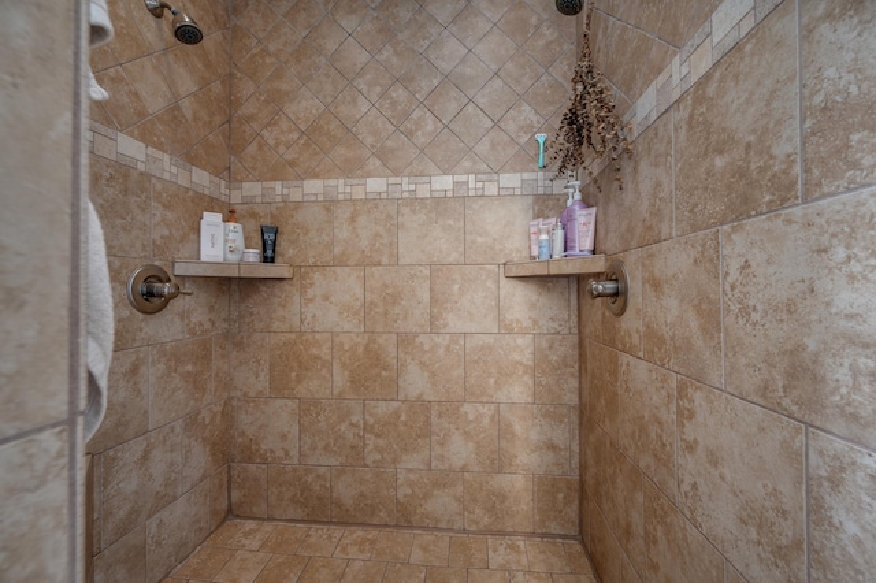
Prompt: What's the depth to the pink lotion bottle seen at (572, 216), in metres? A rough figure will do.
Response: 1.13

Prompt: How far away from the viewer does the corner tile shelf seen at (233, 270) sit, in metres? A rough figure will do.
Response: 1.22

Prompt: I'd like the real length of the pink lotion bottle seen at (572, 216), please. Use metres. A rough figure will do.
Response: 0.21

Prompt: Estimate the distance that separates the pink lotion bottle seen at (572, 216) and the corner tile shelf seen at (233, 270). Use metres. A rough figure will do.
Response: 1.01

